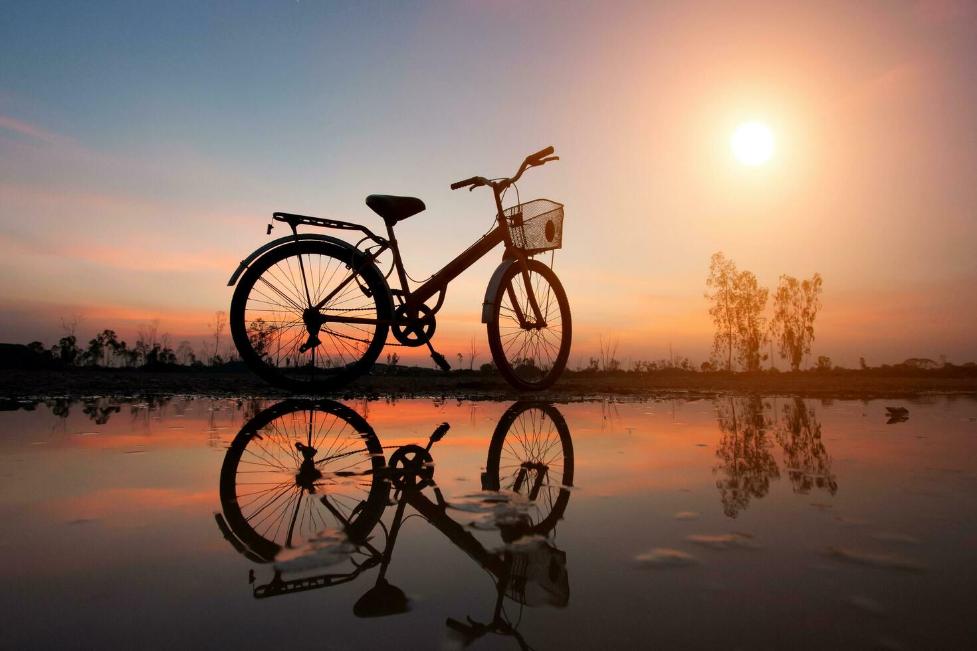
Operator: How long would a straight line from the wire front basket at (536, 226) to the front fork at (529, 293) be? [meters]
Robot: 0.317 meters
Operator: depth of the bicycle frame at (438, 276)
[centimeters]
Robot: 272.0 centimeters
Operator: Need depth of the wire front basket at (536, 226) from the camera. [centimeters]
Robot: 286.4 centimeters
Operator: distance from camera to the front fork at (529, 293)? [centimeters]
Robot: 290.3 centimeters
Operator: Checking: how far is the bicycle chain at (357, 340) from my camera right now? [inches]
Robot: 101.1 inches
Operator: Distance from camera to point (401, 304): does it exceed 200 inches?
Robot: No
